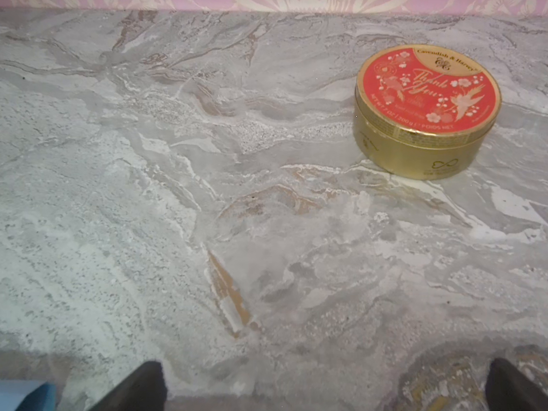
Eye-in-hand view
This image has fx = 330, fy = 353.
Tell me the distance between the camera and the red-lidded gold tin at column 425, row 108. Give it in cm. Number only.
20.0
depth from camera for pixel column 445, row 68
Give it in cm. Number only.
22.1
When you look at this picture and think about how far things are from the camera, which would you say is nearer, pixel column 532, row 247 or pixel column 138, row 124?
pixel column 532, row 247
Please determine how far apart pixel column 532, row 247 and the red-lidded gold tin at column 425, row 108 are. Give it in cm. Number only.
10.3
